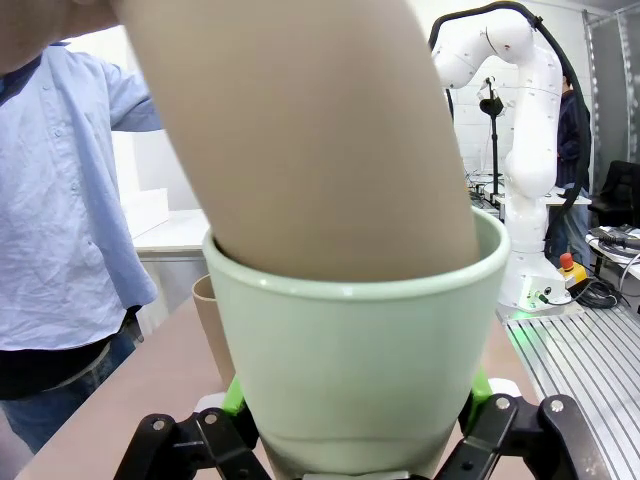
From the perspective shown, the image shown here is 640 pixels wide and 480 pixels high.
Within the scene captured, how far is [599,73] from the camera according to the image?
2.79 meters

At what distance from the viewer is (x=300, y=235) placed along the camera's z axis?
6.6 cm

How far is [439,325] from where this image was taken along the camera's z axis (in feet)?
0.22

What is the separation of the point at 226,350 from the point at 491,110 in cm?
207.7

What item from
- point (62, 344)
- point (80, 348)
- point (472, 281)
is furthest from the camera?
point (80, 348)

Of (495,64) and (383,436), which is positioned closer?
(383,436)

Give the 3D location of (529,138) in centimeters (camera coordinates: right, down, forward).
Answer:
(47.5, -24.5, 70.6)

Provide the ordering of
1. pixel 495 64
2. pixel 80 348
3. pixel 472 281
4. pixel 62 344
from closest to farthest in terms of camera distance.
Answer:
1. pixel 472 281
2. pixel 62 344
3. pixel 80 348
4. pixel 495 64

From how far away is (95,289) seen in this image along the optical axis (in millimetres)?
545

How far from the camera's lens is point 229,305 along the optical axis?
74mm

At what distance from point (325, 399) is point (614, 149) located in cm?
416.2

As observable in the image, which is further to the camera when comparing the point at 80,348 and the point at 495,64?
the point at 495,64

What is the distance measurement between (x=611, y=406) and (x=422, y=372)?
67.4 cm

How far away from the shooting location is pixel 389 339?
65 mm

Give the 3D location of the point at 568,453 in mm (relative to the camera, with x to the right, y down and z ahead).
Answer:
(60, 50, 63)

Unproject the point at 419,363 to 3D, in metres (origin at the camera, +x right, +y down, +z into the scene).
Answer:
(0.020, 0.024, 0.069)

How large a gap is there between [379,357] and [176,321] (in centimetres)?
64.2

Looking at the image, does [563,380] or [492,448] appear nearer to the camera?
[492,448]

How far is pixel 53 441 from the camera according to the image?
0.33 m

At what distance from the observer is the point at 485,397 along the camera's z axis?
0.09m

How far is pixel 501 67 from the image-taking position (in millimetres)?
2909

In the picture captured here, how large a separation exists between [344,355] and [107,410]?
48.3cm

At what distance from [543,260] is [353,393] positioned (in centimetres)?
92.8
